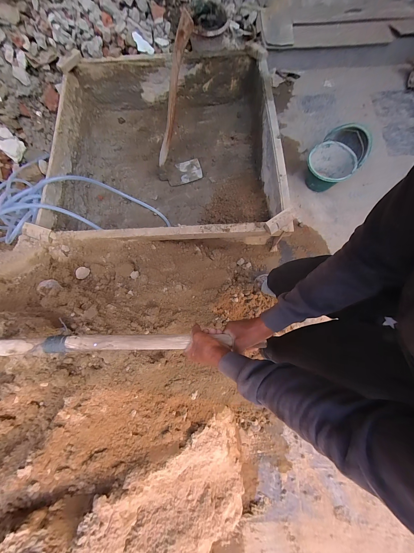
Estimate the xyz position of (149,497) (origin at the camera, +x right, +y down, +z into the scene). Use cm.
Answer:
(-16.7, 64.6, 59.7)

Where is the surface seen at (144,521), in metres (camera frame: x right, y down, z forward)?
(-0.177, 0.688, 0.574)

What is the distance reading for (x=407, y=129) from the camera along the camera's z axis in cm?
133.7

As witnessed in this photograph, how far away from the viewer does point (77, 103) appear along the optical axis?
4.067ft

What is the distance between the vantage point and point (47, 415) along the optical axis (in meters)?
0.572

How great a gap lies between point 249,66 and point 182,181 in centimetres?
78.0

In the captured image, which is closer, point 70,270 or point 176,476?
point 176,476

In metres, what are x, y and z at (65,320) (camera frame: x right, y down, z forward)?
(-0.447, 0.139, 0.642)

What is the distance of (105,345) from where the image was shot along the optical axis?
0.477 meters

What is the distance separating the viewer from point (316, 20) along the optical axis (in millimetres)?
1451

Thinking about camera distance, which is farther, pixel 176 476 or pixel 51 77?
pixel 51 77

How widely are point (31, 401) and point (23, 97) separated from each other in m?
1.609

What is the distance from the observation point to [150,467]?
23.09 inches

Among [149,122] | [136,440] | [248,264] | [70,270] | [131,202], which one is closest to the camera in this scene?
[136,440]

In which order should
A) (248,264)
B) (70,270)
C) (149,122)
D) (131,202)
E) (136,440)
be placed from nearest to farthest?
(136,440)
(70,270)
(248,264)
(131,202)
(149,122)

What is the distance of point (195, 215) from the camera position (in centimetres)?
127.3

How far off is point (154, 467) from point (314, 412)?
1.905 ft

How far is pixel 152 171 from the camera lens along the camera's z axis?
4.450ft

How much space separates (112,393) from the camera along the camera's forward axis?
59.2cm

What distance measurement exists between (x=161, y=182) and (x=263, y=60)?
88.3 cm

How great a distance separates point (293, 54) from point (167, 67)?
3.059ft

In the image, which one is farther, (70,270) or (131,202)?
(131,202)

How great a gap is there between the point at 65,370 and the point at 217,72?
1.760 m
